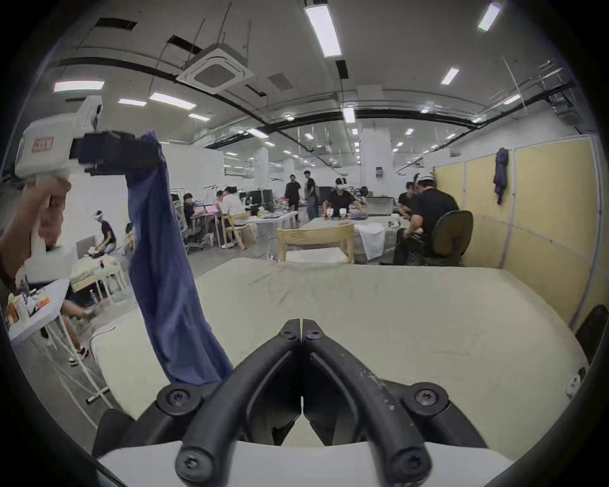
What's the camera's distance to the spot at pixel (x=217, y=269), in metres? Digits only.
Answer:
1.11
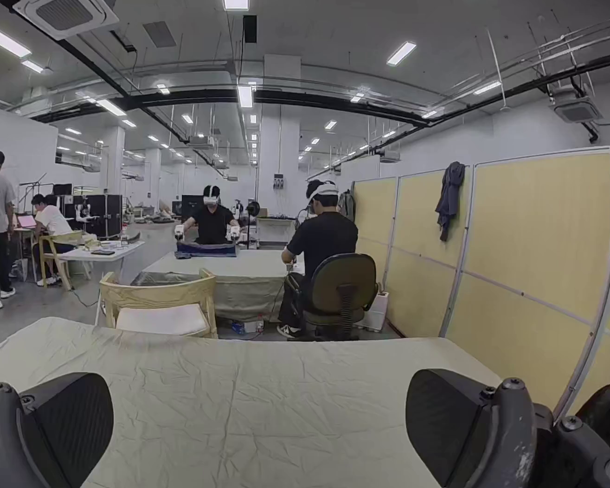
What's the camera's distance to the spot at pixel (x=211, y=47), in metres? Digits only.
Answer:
5.17
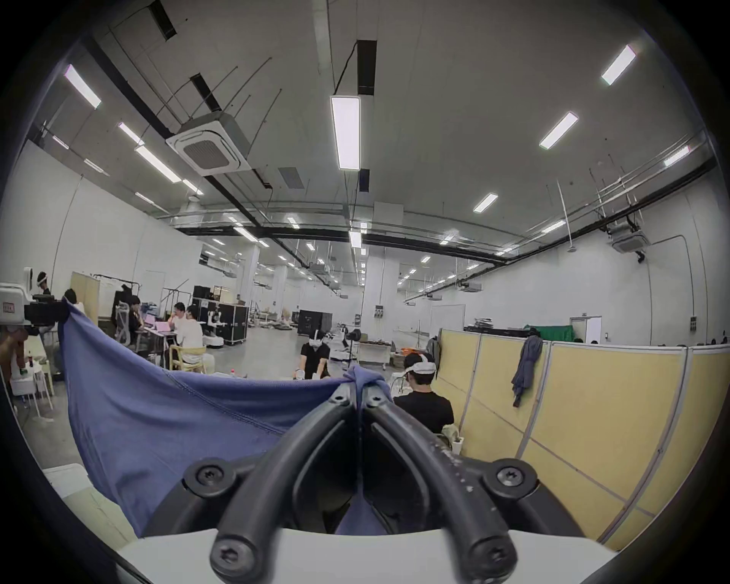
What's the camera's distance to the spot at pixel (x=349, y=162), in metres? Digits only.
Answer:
2.43
